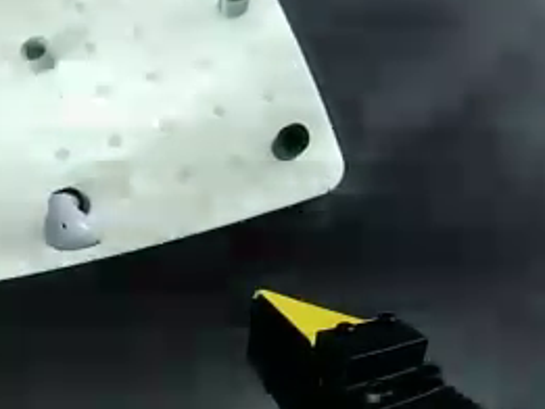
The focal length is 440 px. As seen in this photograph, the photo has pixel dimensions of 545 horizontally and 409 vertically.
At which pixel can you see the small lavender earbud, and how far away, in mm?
[69, 218], 115 mm

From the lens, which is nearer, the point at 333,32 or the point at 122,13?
the point at 122,13

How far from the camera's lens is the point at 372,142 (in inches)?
6.96

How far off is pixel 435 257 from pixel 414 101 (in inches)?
2.55

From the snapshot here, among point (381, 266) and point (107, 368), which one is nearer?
point (107, 368)

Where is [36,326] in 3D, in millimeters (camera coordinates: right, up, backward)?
(-82, -48, -141)

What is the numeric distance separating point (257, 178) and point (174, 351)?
0.225ft

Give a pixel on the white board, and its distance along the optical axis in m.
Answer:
[149, 76], 0.156 m

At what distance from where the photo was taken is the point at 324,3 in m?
0.182

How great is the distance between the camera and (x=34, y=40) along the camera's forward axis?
0.137 meters

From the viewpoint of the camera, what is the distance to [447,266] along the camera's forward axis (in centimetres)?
17.8

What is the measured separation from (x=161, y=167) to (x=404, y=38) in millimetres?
124

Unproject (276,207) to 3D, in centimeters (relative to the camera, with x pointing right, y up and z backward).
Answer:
(0.2, -0.1, -16.0)

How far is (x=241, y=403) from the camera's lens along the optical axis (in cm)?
15.4

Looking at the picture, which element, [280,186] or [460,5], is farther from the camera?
[460,5]

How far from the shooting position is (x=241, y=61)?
164 mm

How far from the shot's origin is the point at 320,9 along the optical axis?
0.181 meters

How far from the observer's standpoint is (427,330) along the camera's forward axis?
173 mm

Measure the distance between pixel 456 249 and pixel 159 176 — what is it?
0.419 ft
